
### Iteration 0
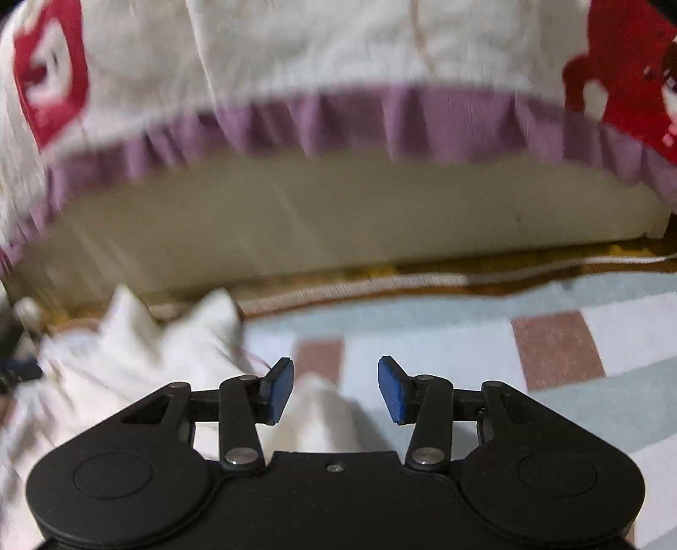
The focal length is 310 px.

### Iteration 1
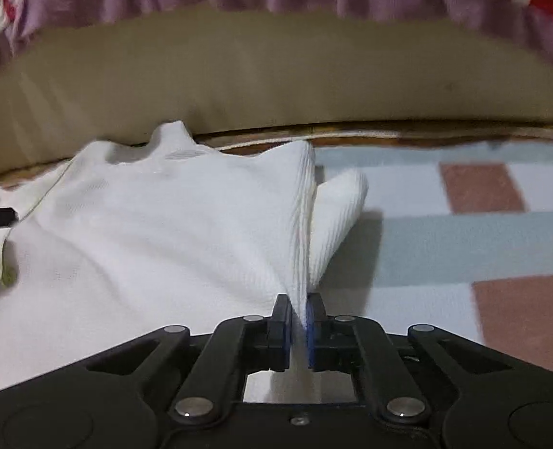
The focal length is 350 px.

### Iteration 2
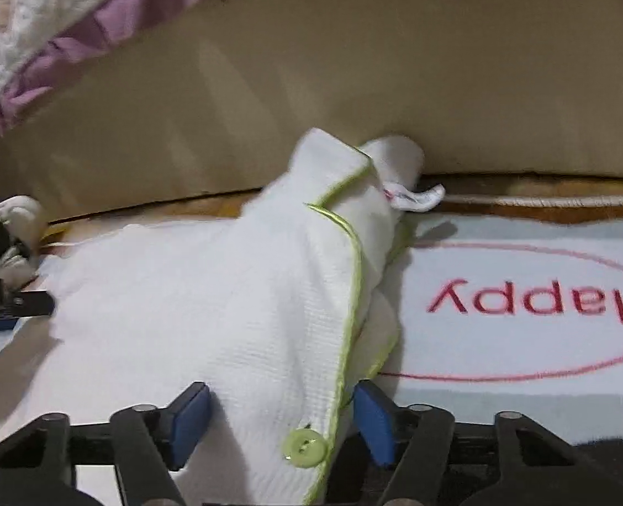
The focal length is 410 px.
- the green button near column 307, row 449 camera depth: 0.119 m.
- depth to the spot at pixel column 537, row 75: 0.212 m.
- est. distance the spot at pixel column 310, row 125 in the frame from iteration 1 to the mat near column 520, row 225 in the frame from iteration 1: 0.229 m.
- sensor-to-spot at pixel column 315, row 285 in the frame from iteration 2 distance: 0.156 m.
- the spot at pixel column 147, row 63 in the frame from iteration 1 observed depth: 0.345 m.
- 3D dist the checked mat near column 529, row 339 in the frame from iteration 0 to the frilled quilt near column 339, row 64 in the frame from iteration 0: 0.246 m.
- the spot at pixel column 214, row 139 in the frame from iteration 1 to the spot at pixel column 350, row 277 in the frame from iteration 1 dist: 0.231 m.
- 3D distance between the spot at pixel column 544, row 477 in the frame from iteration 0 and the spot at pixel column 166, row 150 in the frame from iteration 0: 0.307 m.
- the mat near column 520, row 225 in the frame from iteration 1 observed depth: 0.229 m.
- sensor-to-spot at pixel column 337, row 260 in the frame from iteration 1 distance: 0.239 m.
